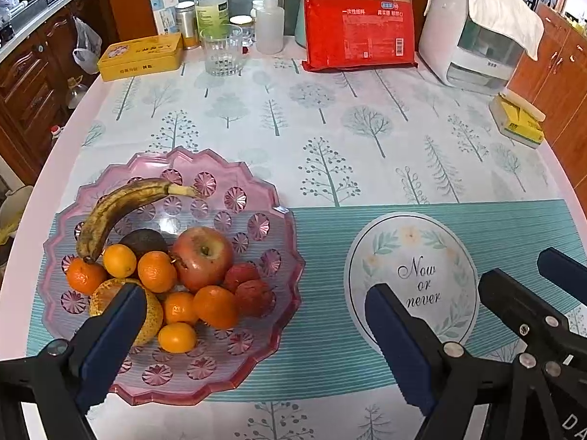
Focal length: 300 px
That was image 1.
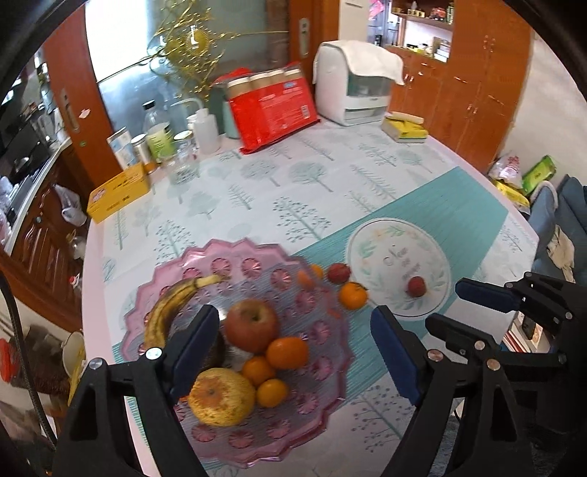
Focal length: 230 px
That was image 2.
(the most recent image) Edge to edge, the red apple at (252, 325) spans 64 millimeters.
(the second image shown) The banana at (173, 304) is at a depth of 243 millimeters.
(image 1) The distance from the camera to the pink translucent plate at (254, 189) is 317 millimeters.
